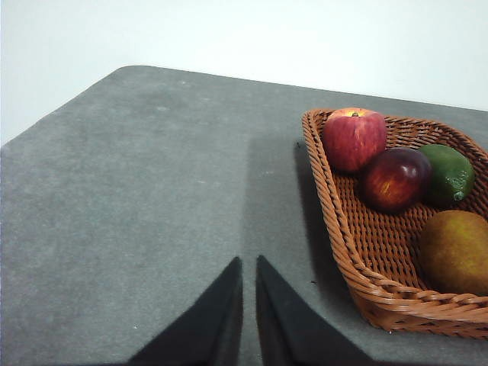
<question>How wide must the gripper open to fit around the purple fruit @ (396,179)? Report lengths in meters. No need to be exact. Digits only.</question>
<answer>0.07</answer>
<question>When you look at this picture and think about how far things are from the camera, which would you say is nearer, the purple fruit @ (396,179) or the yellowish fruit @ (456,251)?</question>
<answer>yellowish fruit</answer>
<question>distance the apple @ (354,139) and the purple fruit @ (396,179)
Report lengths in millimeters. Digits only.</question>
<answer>66</answer>
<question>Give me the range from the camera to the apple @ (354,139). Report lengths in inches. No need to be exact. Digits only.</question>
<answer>14</answer>
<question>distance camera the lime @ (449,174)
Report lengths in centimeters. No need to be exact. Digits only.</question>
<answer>34</answer>
